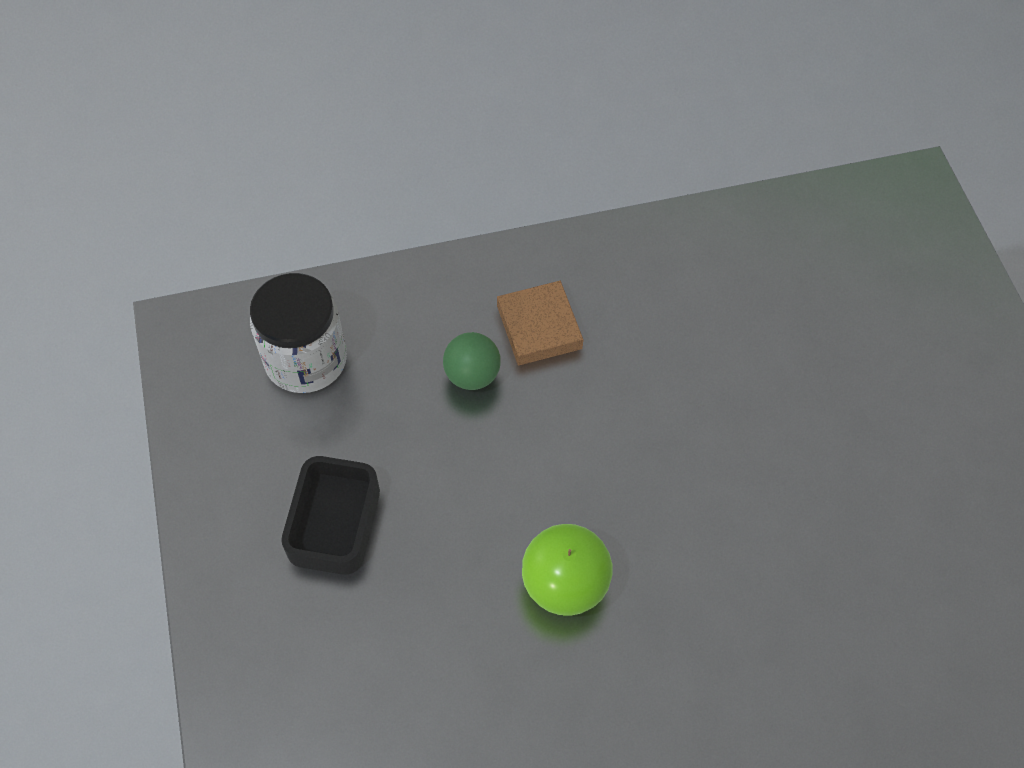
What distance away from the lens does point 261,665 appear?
41.47 inches

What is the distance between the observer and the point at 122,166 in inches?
94.33

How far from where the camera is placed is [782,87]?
2514 mm

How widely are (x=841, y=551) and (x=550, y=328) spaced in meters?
0.353

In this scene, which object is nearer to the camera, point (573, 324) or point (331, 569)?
point (331, 569)

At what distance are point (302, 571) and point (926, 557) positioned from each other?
1.895 feet

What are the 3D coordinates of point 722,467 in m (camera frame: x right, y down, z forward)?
(0.203, 0.081, 1.150)

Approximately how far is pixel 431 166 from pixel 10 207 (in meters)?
0.831

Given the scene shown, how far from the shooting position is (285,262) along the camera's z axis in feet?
7.507

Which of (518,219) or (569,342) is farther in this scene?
(518,219)

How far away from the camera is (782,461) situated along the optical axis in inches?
45.43

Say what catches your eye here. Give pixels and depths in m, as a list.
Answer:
- tray (331,515): 1.119 m
- box (539,322): 1.203 m

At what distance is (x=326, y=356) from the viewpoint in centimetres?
114.0

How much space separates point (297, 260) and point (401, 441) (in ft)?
3.960

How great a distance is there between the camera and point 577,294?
1.244 m

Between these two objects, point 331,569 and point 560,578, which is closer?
point 560,578

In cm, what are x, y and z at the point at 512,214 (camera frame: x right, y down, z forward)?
(0.1, -33.4, 234.8)

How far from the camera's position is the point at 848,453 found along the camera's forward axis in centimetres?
115.9
